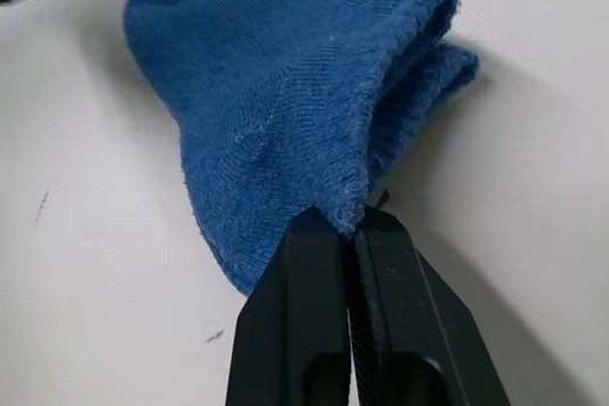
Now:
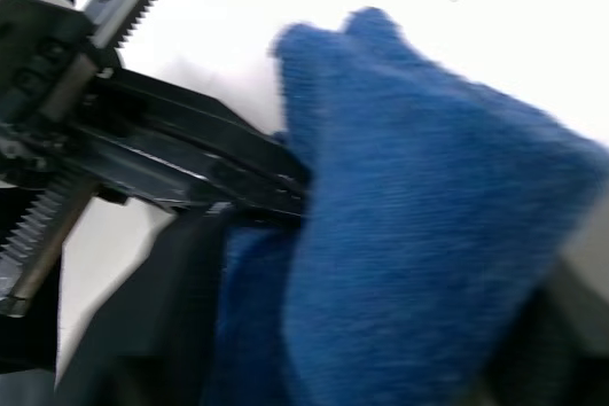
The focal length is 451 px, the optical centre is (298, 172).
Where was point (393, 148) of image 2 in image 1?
moved
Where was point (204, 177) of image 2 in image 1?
moved
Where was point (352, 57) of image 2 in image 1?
moved
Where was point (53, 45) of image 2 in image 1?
out of view
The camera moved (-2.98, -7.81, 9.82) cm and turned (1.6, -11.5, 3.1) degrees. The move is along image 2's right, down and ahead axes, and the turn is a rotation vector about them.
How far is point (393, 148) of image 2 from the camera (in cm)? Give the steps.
Same point in image 1: it moved, so can't triangulate
Depth ≈ 6.2 cm
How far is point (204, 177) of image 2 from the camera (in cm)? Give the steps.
Same point in image 1: it moved, so can't triangulate
Depth ≈ 9.9 cm
